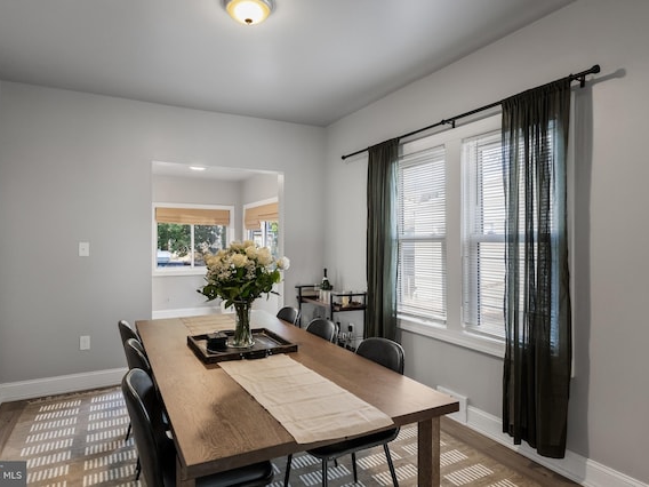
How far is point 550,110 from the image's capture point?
7.89ft

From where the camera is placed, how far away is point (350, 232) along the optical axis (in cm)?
438

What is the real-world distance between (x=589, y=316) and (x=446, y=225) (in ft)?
3.88

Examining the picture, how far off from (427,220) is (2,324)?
3658 mm

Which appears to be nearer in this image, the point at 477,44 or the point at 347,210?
the point at 477,44

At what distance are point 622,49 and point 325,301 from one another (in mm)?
3057

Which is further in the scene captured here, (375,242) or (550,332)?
(375,242)

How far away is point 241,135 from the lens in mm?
4422

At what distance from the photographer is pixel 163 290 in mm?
7250

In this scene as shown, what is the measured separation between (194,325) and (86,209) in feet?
5.80

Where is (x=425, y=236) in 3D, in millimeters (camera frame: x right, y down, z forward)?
(831, -61, 3443)

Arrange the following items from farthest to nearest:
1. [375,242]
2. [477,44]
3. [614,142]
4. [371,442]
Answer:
1. [375,242]
2. [477,44]
3. [614,142]
4. [371,442]

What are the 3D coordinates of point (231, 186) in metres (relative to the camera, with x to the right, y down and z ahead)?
(-1.77, -1.07, 7.80)

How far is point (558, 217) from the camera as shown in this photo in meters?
2.35

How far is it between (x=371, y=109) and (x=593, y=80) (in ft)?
6.83

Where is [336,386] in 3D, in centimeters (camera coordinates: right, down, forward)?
(5, 58, 169)

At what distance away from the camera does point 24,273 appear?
350cm

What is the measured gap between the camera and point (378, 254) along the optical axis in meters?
3.71

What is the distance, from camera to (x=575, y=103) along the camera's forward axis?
2.37 meters

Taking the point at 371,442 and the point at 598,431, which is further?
the point at 598,431

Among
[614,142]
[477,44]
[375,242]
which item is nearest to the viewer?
[614,142]

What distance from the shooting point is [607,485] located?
2.21 m

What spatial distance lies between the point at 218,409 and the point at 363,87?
3.01 meters
